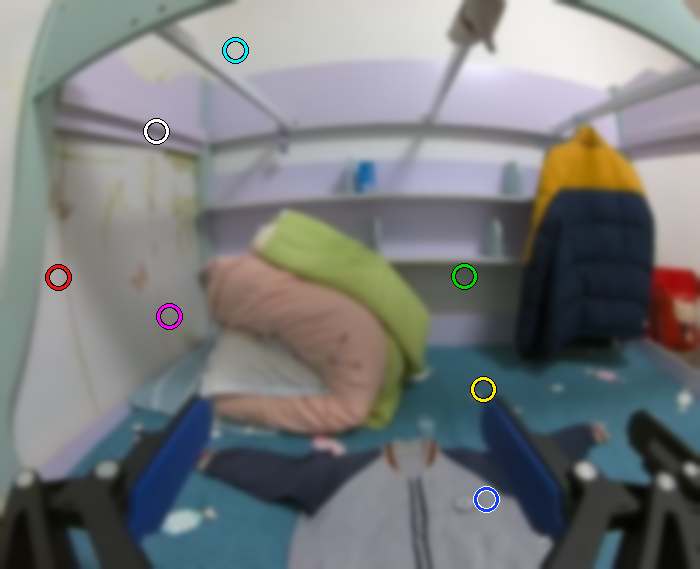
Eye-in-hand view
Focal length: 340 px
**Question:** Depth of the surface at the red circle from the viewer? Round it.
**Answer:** Around 24 inches.

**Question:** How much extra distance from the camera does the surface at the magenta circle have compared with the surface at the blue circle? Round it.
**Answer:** Around 22 inches.

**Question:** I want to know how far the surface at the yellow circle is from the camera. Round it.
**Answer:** Around 40 inches.

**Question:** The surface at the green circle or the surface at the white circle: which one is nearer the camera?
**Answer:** The surface at the white circle.

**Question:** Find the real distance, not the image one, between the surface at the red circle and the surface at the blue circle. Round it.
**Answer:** Around 44 inches.

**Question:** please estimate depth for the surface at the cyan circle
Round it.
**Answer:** Around 48 inches.

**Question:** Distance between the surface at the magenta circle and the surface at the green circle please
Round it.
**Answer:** Around 46 inches.

